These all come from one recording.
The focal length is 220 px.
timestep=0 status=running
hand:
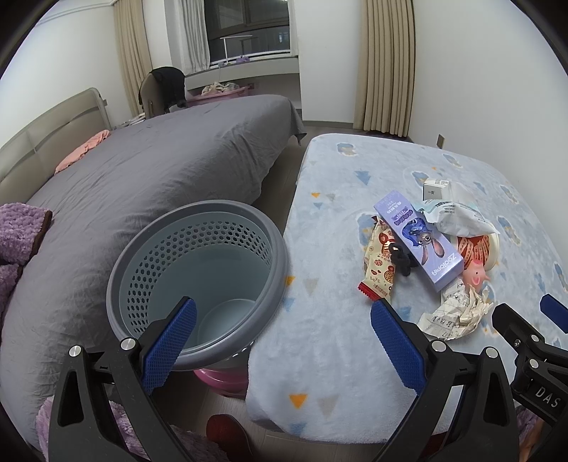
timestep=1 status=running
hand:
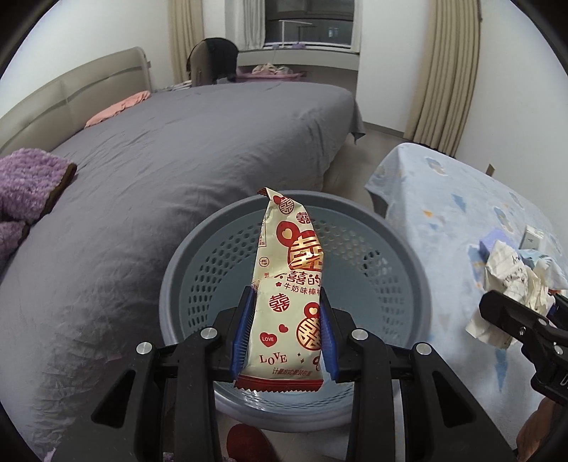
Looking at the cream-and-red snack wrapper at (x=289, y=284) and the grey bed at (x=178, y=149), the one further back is the grey bed.
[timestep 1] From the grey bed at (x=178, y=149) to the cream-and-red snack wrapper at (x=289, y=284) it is 39.5 cm.
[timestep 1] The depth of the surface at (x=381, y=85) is 146.8 cm.
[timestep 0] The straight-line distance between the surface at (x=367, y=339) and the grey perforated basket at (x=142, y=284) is 34.6 cm.
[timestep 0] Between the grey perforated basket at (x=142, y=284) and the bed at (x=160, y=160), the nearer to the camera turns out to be the grey perforated basket.
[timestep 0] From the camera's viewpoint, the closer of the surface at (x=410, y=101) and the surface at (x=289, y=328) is the surface at (x=289, y=328).
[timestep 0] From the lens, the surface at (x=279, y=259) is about 24.7 cm away.
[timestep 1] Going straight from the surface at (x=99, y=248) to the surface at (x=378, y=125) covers 223.0 cm.
